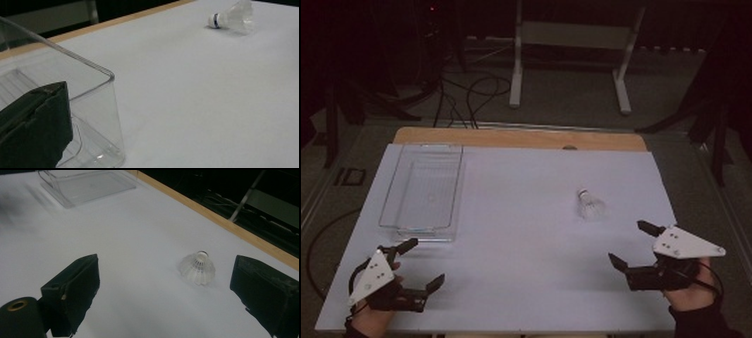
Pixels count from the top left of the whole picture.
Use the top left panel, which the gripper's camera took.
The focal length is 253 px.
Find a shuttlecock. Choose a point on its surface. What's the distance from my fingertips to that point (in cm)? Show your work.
Where the fingertips would meet: pixel (191, 100), depth ≈ 11.4 cm
Shuttlecock: pixel (232, 16), depth ≈ 46.0 cm
Forward = object depth - fingertip depth = 46.0 - 11.4 = 34.6 cm
Right of the fingertips ≈ 10.4 cm
Down from the fingertips ≈ -13.0 cm
Distance = sqrt(forward^2 + right^2 + down^2) = sqrt(34.6^2 + 10.4^2 + (-13.0)^2) = 38.4 cm
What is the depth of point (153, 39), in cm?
44.0
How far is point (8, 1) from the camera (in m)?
1.503
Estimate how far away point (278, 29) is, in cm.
46.8
